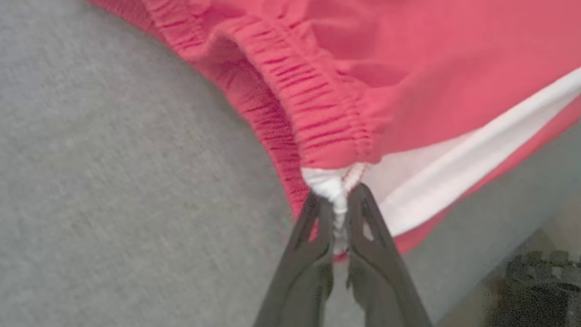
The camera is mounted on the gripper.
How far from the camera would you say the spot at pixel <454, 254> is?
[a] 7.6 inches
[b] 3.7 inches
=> [a] 7.6 inches
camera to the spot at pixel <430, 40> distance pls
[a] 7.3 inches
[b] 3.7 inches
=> [a] 7.3 inches
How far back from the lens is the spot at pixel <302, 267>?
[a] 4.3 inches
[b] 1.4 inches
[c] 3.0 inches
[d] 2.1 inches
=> [c] 3.0 inches
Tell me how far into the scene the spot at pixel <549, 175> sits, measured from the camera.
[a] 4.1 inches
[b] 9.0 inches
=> [b] 9.0 inches
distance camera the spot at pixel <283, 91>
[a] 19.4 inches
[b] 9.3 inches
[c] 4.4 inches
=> [c] 4.4 inches
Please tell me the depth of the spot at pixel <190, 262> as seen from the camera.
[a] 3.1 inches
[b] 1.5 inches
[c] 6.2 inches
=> [c] 6.2 inches
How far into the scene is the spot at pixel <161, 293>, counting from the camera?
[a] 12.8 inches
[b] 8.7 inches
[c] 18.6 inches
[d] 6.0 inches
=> [d] 6.0 inches
